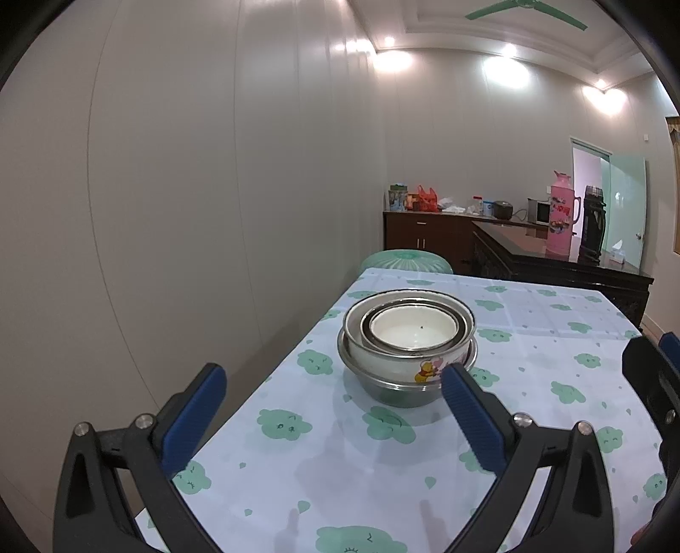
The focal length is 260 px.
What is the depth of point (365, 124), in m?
1.774
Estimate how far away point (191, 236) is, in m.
0.484
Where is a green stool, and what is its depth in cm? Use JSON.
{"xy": [406, 262], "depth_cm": 130.0}
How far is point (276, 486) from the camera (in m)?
0.190
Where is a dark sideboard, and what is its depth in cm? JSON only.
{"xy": [429, 232], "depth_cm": 258.6}
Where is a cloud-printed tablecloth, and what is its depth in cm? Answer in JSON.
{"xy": [383, 468], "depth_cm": 20.6}
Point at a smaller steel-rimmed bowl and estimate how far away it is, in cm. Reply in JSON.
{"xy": [415, 330], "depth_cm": 30.0}
